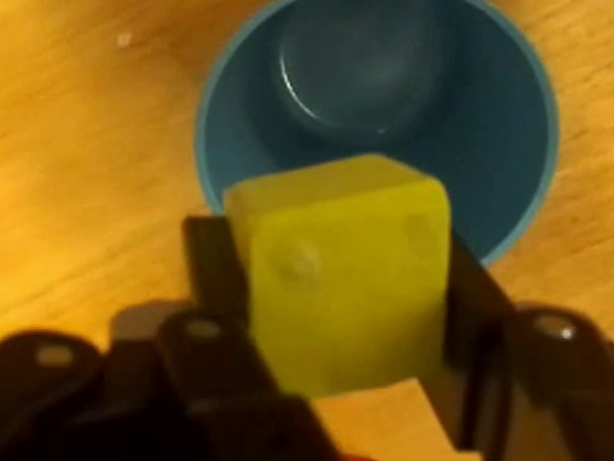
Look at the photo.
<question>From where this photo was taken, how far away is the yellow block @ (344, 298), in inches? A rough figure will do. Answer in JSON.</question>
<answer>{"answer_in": 6}</answer>
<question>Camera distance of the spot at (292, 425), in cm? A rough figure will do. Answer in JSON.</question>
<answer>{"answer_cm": 10}</answer>
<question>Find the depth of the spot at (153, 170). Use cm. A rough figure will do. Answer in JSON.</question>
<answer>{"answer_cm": 33}</answer>
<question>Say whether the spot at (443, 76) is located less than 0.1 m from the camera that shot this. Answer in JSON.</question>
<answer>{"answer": false}</answer>
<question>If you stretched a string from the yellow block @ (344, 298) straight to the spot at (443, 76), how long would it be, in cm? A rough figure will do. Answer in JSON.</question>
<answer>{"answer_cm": 17}</answer>
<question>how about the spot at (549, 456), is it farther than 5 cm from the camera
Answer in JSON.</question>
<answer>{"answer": true}</answer>
